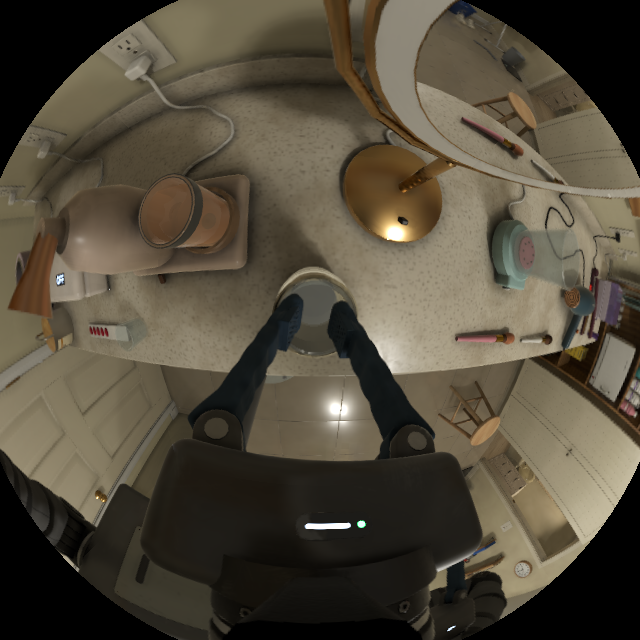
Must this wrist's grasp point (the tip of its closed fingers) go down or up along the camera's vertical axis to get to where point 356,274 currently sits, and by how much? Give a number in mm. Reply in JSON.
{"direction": "up", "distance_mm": 55}

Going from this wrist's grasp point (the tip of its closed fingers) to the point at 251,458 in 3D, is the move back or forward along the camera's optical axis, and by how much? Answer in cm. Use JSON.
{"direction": "back", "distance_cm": 12.9}

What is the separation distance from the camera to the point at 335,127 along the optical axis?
199 millimetres

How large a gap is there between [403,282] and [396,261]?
0.031 m

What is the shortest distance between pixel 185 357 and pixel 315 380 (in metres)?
1.090

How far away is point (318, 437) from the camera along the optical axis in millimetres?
1490

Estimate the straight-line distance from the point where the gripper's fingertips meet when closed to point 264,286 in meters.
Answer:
0.118

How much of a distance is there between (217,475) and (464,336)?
374 mm

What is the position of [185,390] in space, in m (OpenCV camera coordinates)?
(-1.016, 0.533, 1.308)

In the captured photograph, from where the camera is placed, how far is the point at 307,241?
0.819 ft

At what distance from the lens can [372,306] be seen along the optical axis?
280 millimetres

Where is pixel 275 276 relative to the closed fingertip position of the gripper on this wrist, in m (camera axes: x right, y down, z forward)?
(-0.053, -0.051, 0.084)

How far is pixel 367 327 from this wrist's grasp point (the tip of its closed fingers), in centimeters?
13.3

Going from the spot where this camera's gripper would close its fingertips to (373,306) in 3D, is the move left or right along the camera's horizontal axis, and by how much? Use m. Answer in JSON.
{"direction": "right", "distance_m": 0.076}

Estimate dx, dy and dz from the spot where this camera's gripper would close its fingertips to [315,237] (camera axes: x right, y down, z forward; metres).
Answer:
(-0.002, -0.098, 0.072)

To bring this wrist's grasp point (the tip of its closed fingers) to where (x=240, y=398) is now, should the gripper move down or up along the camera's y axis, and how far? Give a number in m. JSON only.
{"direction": "down", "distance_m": 0.038}

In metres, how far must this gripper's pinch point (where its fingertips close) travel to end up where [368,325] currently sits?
0.133

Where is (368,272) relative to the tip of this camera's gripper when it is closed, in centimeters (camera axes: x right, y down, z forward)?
(6.7, -5.8, 8.9)

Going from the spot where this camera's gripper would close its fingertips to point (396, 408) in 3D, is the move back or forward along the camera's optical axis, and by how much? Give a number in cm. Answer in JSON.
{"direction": "back", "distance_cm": 8.9}

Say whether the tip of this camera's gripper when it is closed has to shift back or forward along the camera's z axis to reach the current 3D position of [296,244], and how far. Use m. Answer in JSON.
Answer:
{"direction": "forward", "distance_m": 0.073}
